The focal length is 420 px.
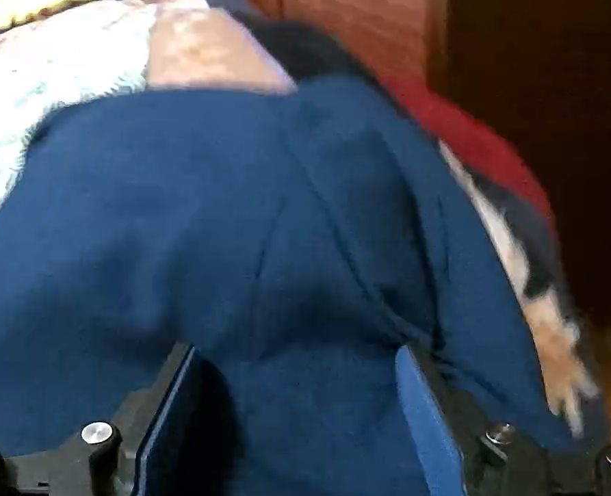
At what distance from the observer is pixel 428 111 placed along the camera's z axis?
0.35 m

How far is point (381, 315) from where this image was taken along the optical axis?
123mm

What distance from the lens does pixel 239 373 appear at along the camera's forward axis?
117mm

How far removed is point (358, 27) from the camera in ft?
1.77

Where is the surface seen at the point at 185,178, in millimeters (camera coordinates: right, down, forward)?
(-47, -27, 160)

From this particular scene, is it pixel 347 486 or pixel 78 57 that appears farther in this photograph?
pixel 78 57

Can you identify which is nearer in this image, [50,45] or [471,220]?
[471,220]

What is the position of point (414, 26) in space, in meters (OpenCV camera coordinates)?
(0.121, -0.242, 0.404)

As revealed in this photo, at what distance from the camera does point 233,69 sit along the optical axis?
429mm

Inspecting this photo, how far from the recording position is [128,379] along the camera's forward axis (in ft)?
0.38

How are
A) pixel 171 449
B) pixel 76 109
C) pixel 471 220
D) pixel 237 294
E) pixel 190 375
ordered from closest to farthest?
pixel 171 449, pixel 190 375, pixel 237 294, pixel 471 220, pixel 76 109

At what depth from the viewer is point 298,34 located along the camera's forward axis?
0.50 metres

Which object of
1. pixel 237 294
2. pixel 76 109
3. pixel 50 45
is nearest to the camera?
pixel 237 294

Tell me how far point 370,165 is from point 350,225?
31 mm

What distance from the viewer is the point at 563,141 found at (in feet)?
1.45

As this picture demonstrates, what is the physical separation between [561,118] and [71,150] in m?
0.50

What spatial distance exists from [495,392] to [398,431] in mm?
32

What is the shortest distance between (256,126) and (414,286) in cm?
10.0

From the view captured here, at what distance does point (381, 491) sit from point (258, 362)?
0.168ft

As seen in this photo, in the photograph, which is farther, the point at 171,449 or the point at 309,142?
the point at 309,142

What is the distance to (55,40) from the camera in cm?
112.9

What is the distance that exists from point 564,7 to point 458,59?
15.5cm

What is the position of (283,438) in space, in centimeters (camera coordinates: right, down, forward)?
(-0.6, 5.1, 10.4)
